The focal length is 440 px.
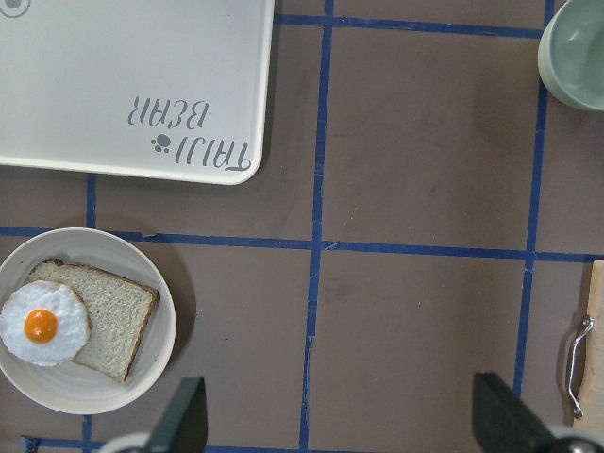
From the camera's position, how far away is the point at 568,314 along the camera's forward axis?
0.488m

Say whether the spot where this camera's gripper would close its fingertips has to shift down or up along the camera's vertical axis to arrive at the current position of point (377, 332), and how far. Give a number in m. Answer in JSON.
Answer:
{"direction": "down", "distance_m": 0.062}

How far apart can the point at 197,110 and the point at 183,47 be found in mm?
67

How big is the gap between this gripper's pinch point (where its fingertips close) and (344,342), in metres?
0.336

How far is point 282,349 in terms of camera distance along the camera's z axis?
1.594 feet

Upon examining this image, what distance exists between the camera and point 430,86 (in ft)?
1.535

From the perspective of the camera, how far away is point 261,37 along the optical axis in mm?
459

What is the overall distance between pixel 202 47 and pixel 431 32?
24.4 centimetres

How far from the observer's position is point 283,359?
48.7 centimetres

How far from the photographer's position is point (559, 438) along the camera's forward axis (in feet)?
0.351

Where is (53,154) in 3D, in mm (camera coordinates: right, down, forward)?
(-272, -74, 466)

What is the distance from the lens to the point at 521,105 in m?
0.471

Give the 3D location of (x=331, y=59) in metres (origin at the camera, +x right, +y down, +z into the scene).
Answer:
(0.026, -0.174, 0.464)

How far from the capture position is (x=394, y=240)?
47.9 centimetres

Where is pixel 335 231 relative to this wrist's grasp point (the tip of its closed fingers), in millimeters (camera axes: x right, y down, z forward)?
(20, -51, 318)

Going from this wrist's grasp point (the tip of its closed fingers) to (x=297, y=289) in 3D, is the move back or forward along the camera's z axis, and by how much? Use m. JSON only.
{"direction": "forward", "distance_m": 0.322}

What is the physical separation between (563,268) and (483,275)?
0.296ft

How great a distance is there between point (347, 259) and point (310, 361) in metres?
0.123

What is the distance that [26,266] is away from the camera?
0.464 meters

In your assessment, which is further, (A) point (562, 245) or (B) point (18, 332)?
(A) point (562, 245)

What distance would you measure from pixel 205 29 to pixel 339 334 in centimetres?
35.9

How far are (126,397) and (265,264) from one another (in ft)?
0.668

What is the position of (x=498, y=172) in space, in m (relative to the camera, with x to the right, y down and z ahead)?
(0.208, -0.056, 0.475)
